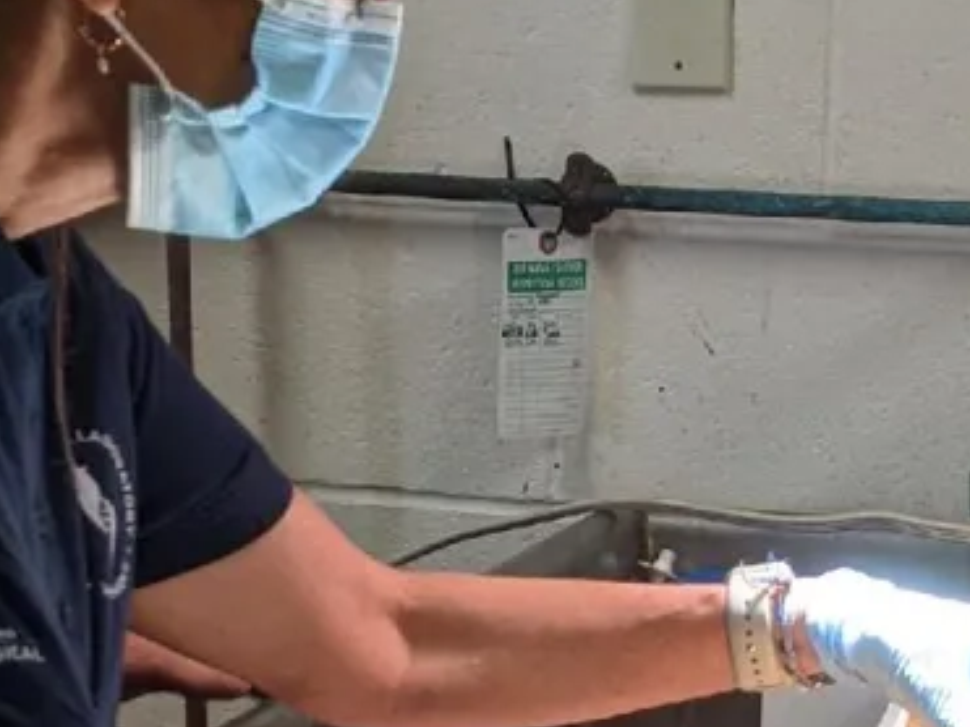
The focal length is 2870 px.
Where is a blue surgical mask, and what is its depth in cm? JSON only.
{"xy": [265, 124], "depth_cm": 102.1}
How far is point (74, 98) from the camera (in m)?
0.982
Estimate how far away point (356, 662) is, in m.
1.209
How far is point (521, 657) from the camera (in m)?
1.254
